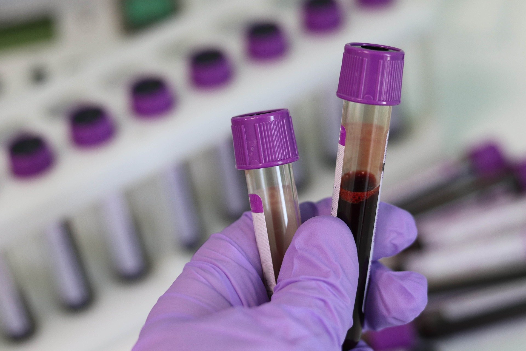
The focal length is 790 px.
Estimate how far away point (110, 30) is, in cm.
36.6
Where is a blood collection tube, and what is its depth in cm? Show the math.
Pixel: (363, 150)
Edges: (350, 348), (371, 45)
Span in pixels = sqrt((371 - 350)^2 + (348 - 45)^2) = 304 px
True span ≈ 7.5 cm
Distance = focal length * true span / span in pixels = 790 * 7.5 / 304 = 19.5 cm
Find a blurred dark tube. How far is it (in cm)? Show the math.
Pixel: (455, 180)
Edges: (394, 202), (506, 161)
Span in pixels = sqrt((506 - 394)^2 + (202 - 161)^2) = 119 px
True span ≈ 5.3 cm
Distance = focal length * true span / span in pixels = 790 * 5.3 / 119 = 35.2 cm
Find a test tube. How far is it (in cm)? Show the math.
Pixel: (269, 183)
Edges: (263, 112), (271, 293)
Span in pixels = sqrt((271 - 263)^2 + (293 - 112)^2) = 181 px
True span ≈ 4.6 cm
Distance = focal length * true span / span in pixels = 790 * 4.6 / 181 = 20.1 cm
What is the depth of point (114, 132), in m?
0.292
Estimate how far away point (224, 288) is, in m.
0.212
